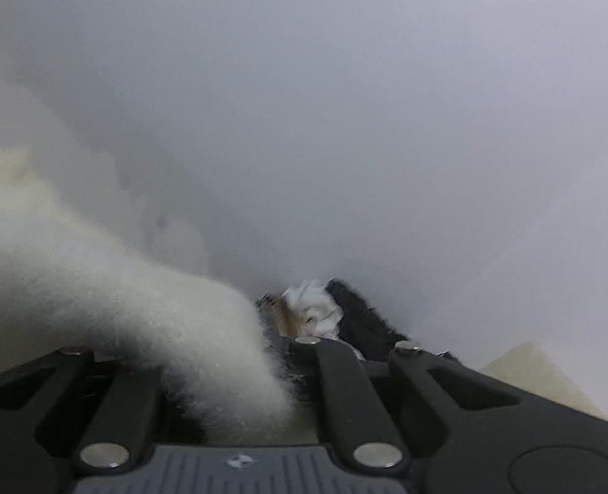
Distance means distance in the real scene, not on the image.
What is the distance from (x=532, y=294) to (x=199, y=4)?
1541mm

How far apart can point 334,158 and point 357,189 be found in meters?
0.125

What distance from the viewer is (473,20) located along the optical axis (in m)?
1.286

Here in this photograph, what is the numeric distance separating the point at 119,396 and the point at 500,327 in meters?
1.805

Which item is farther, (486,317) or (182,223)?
(486,317)

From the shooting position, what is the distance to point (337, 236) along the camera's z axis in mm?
1477

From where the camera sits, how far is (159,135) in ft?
4.294

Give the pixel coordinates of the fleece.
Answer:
[46, 267]

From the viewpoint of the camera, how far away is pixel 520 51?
133.1cm

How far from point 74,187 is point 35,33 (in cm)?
86.2

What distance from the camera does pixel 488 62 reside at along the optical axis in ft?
4.386

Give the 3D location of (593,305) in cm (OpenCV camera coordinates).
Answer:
(114.9, 24.6, 157.2)

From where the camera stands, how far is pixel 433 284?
1.575m

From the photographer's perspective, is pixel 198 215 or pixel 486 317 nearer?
pixel 198 215

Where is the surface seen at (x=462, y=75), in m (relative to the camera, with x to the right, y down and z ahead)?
(0.515, -0.531, 1.346)

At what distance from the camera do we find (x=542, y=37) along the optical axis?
1.318 m

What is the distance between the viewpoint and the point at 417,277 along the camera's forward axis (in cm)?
155.9

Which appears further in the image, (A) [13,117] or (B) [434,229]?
(B) [434,229]
